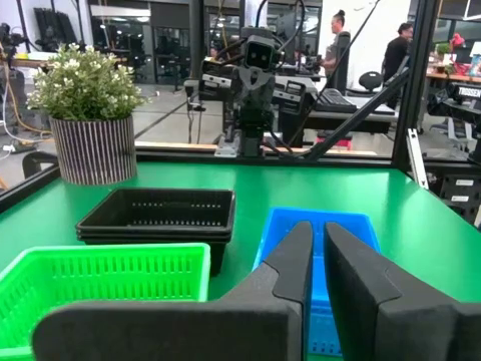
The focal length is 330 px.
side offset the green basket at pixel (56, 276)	213 mm to the left
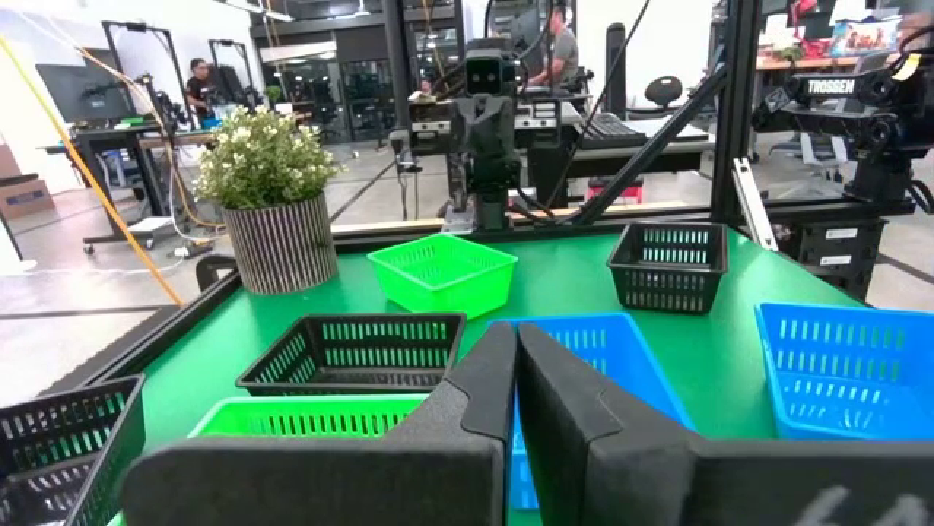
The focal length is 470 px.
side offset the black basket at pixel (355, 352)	117 mm to the left
